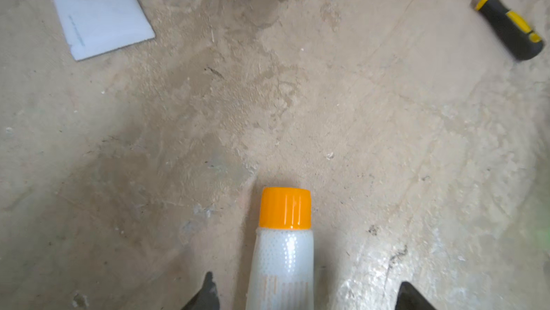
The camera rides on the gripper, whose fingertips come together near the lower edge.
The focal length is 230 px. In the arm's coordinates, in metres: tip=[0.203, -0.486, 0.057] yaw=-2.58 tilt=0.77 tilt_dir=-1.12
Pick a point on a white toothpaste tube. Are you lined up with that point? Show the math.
White toothpaste tube: pixel (280, 285)
Going straight down, the gripper lands at: (307, 288)
Error right in the image ≈ -0.013 m
Error up in the image ≈ 0.002 m
Image right, in the arm's axes = (cos(yaw), sin(yaw)) = (cos(-2.58), sin(-2.58)) = (-0.846, -0.533)
Image up, in the arm's axes = (-sin(yaw), cos(yaw)) = (0.533, -0.846)
Move = error right × image right + error up × image up = -0.013 × (-0.846, -0.533) + 0.002 × (0.533, -0.846) = (0.012, 0.005) m
New position = tip + move = (0.203, -0.486) + (0.012, 0.005) = (0.215, -0.481) m
Length of the move = √(0.012² + 0.005²) = 0.013 m
Lined up (within 0.02 m)? 0.013 < 0.02, so yes
